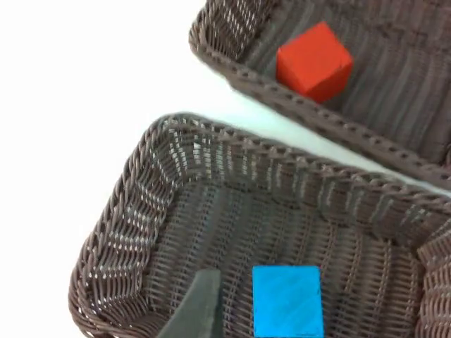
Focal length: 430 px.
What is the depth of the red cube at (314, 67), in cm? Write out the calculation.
Real size ≈ 6.8 cm
Edge pixels: (292, 39), (336, 94)
Apparent size = √((336 - 292)² + (94 - 39)²) = 70 px
Depth = focal length · real size / apparent size = 430 · 6.8 / 70 = 41.8 cm
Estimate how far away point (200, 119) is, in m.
0.37
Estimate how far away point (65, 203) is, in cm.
41.7
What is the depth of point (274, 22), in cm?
46.4
